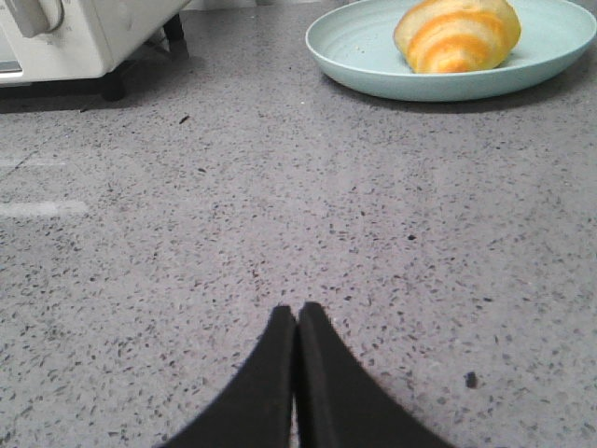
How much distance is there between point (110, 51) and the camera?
1.074 ft

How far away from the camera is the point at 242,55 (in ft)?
1.376

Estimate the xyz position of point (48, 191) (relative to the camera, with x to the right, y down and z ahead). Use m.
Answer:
(-0.145, -0.013, 0.264)

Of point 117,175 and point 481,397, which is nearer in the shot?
point 481,397

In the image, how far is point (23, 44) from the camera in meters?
0.316

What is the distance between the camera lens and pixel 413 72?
333mm

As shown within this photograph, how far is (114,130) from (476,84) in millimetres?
238

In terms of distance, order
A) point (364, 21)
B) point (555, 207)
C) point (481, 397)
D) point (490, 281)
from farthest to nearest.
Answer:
point (364, 21) → point (555, 207) → point (490, 281) → point (481, 397)

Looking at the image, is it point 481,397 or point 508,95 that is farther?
point 508,95

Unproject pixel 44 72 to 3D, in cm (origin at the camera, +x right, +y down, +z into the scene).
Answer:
(-18.3, -10.1, 32.7)

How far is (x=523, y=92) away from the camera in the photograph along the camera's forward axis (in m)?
0.297

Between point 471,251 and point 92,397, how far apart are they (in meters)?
0.153

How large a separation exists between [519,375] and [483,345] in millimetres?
14

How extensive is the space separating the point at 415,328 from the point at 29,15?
297mm

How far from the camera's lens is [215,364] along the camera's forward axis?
6.32 inches

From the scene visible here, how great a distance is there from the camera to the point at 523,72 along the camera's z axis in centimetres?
26.5

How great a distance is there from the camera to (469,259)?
7.38 inches

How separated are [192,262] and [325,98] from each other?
0.570 feet

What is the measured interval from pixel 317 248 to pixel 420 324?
0.186 ft

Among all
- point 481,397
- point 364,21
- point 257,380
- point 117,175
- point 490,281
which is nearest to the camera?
point 257,380

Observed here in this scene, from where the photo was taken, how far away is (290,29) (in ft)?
1.535

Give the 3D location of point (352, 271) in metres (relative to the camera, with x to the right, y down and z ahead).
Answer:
(0.021, 0.023, 0.189)
